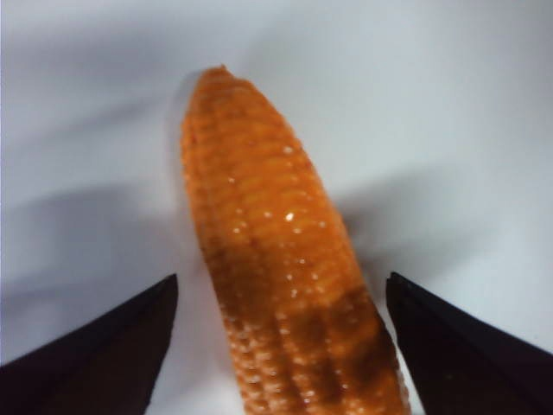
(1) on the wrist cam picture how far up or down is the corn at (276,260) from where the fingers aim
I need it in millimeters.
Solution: 20 millimetres up
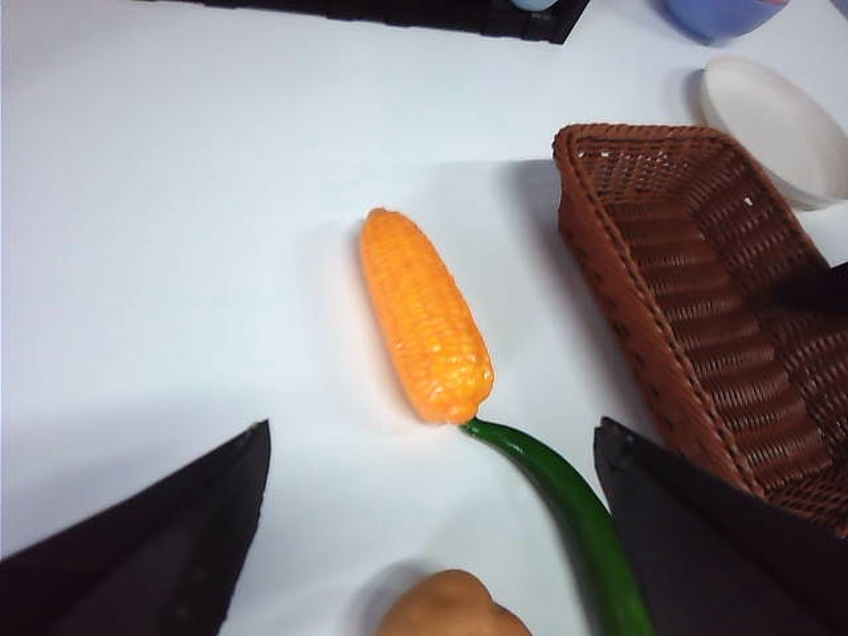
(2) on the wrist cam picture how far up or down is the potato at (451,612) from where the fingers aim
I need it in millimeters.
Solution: 114 millimetres down
